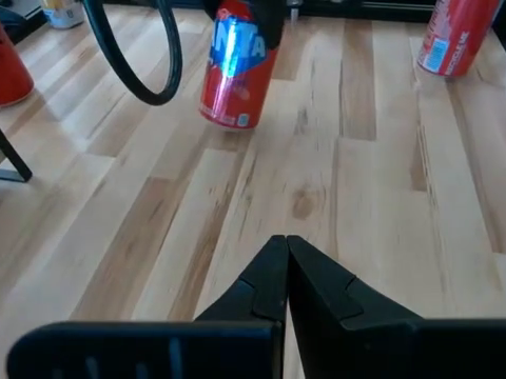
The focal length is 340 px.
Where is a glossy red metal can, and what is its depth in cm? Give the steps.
Position in the image: (461, 21)
Opposite edges: (429, 22), (481, 42)
Size in the image = √((481 - 429)² + (42 - 22)²) = 56 px
True size ≈ 6.3 cm
Depth = focal length × true size / size in the image = 340 × 6.3 / 56 = 38.2 cm
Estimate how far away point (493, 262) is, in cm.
26.7
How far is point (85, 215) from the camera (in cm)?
30.7
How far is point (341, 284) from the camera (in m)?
0.071
